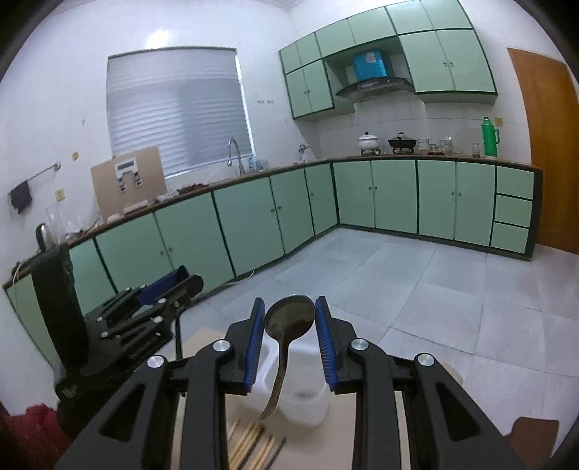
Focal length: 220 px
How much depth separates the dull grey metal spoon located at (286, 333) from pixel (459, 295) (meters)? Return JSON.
{"estimate_m": 0.92}

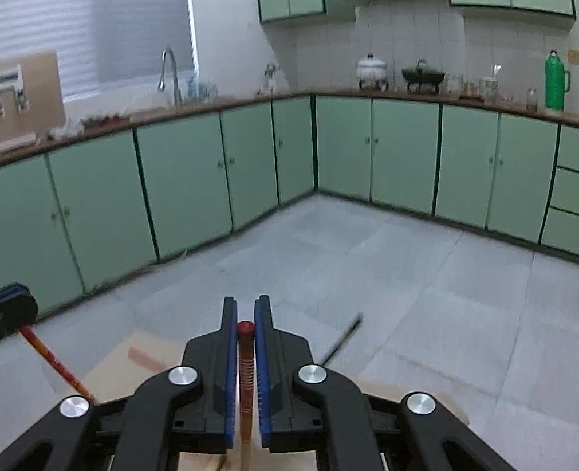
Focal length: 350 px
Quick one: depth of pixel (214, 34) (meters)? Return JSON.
{"estimate_m": 2.19}

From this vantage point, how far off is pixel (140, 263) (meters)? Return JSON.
{"estimate_m": 1.64}

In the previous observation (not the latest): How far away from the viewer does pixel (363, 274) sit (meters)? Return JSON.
{"estimate_m": 1.52}

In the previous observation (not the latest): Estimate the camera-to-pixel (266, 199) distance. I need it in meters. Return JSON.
{"estimate_m": 1.72}

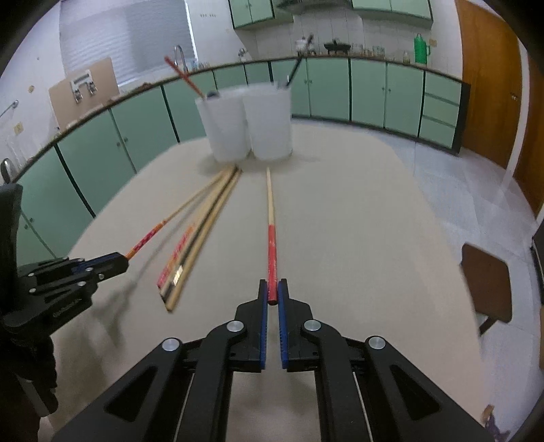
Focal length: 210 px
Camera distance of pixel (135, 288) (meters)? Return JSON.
{"estimate_m": 0.18}

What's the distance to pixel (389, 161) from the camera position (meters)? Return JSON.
{"estimate_m": 0.30}

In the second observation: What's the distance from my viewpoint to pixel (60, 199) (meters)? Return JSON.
{"estimate_m": 1.24}

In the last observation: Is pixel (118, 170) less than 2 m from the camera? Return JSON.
{"estimate": true}

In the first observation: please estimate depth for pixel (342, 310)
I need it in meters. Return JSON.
{"estimate_m": 1.21}

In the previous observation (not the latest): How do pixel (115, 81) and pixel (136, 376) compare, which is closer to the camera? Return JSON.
{"estimate": "pixel (136, 376)"}

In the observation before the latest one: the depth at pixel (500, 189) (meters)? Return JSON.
{"estimate_m": 1.76}

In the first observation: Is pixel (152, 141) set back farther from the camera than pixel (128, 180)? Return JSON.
{"estimate": true}

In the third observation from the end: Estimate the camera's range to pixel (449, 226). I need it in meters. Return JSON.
{"estimate_m": 1.55}

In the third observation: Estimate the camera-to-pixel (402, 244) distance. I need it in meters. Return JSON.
{"estimate_m": 0.18}

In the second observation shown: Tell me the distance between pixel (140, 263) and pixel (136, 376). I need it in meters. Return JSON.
{"estimate_m": 1.25}

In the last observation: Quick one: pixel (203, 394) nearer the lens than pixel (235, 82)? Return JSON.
{"estimate": true}

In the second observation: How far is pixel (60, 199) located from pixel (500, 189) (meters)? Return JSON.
{"estimate_m": 2.25}

